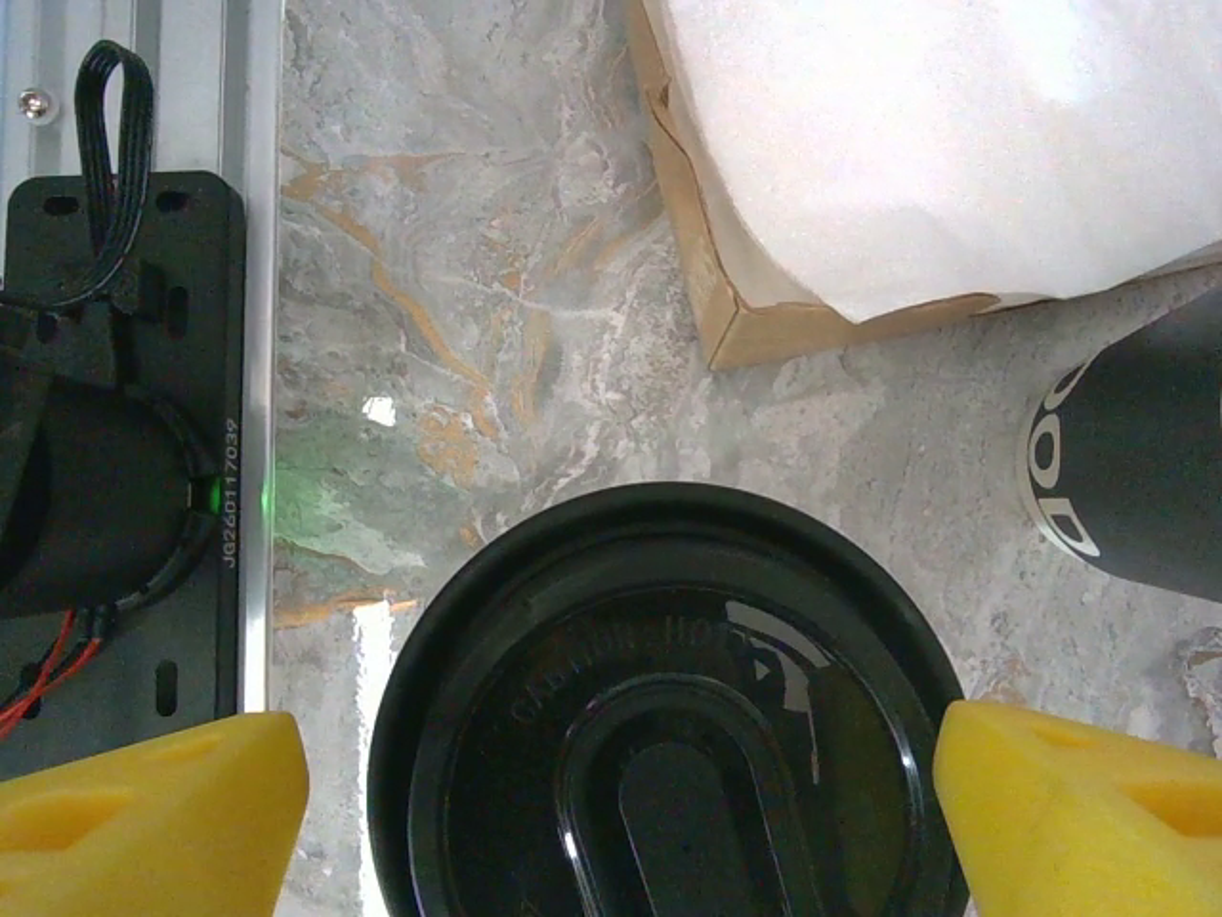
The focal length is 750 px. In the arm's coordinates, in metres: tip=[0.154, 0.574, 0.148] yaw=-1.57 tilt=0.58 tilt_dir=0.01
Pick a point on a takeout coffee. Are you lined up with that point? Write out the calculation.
Takeout coffee: at (669, 736)
Where the gripper would land: (621, 713)
Gap right in the image ≈ 0.007 m
Gap up in the image ≈ -0.004 m
Image right, in the arm's axes = (cos(yaw), sin(yaw)) = (cos(-1.57), sin(-1.57)) = (0.001, -1.000)
Image up, in the arm's axes = (-sin(yaw), cos(yaw)) = (1.000, 0.001)
Move = gap right * image right + gap up * image up = 0.007 * (0.001, -1.000) + (-0.004) * (1.000, 0.001) = (-0.004, -0.007) m
Target = tip + move = (0.154, 0.574) + (-0.004, -0.007) = (0.150, 0.567) m
Length of the move = sqrt((-0.004)^2 + (-0.007)^2) = 0.008 m
Lined up (within 0.02 m)? 0.008 < 0.02, so yes
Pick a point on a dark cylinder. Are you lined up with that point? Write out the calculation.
Dark cylinder: at (1137, 469)
Where the gripper would land: (621, 713)
Gap right in the image ≈ 0.110 m
Gap up in the image ≈ 0.039 m
Image right, in the arm's axes = (cos(yaw), sin(yaw)) = (cos(-1.57), sin(-1.57)) = (0.001, -1.000)
Image up, in the arm's axes = (-sin(yaw), cos(yaw)) = (1.000, 0.001)
Move = gap right * image right + gap up * image up = 0.110 * (0.001, -1.000) + 0.039 * (1.000, 0.001) = (0.039, -0.110) m
Target = tip + move = (0.154, 0.574) + (0.039, -0.110) = (0.193, 0.464) m
Length of the move = sqrt(0.039^2 + (-0.110)^2) = 0.117 m
Lined up (within 0.02 m)? 0.117 >= 0.02, so no
